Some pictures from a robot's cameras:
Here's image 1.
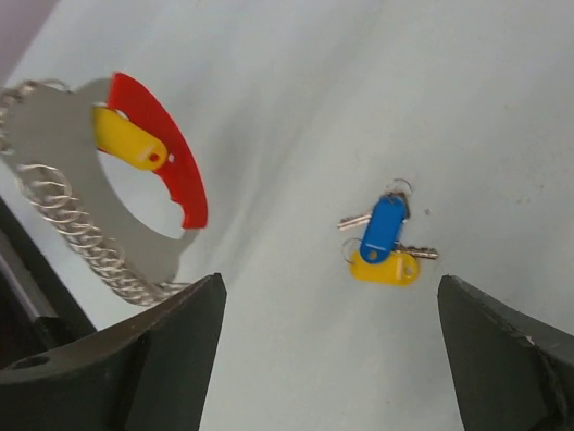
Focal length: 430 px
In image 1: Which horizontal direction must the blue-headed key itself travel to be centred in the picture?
left
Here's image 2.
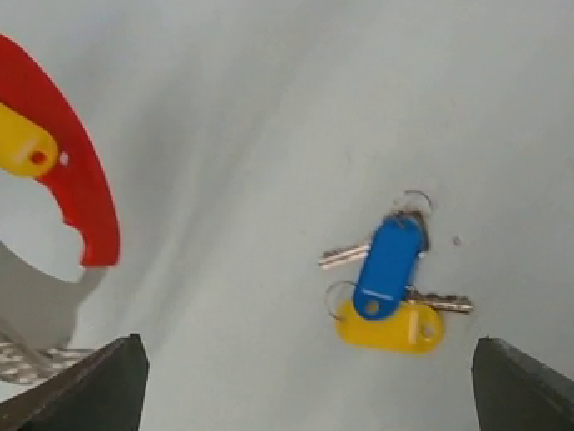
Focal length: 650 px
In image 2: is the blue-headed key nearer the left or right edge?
right
